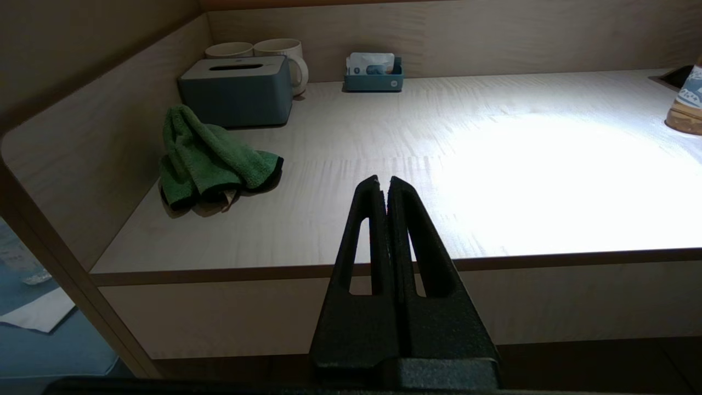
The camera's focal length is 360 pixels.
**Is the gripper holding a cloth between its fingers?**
No, there is no cloth between the gripper's fingers.

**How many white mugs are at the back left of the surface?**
There are two white mugs.

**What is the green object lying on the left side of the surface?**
A crumpled green cloth

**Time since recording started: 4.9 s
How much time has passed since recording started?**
4.9 s

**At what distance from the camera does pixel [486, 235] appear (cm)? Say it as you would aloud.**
thirty-nine centimetres

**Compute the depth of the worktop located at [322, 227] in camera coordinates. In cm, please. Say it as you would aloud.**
forty centimetres

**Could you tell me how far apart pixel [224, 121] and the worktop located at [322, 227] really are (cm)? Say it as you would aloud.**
thirty-one centimetres

